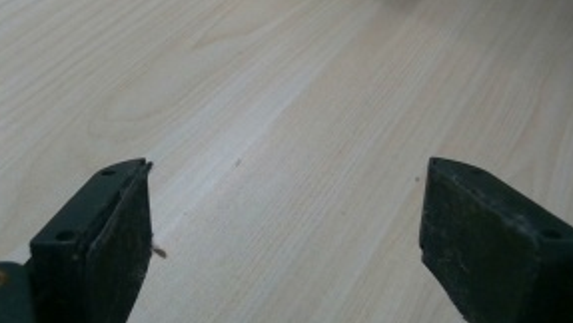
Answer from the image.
How much distance lies between pixel [110, 204] and pixel [430, 244], point to point? Answer in a sentence. The 3D distance between pixel [110, 204] and pixel [430, 244] comes to 71 millimetres.
Camera-to-pixel [110, 204] range? Answer in a sentence. The depth of pixel [110, 204] is 76 millimetres.
I'm trying to tell which is farther from the camera, pixel [560, 96] or pixel [536, 264]. Answer in a sentence. Between pixel [536, 264] and pixel [560, 96], the one that lies farther from the camera is pixel [560, 96].
Calculate the distance from pixel [536, 264] to pixel [560, 96]. Answer in a sentence. The direct distance between pixel [536, 264] and pixel [560, 96] works out to 256 millimetres.
Pixel [430, 244] and pixel [208, 56]: which one is nearer to the camera? Answer in a sentence. The nearer to the camera, of pixel [430, 244] and pixel [208, 56], is pixel [430, 244].
What's the distance from my viewpoint to pixel [228, 66]? Answer in a sentence. Along the camera's viewing axis, pixel [228, 66] is 255 millimetres out.
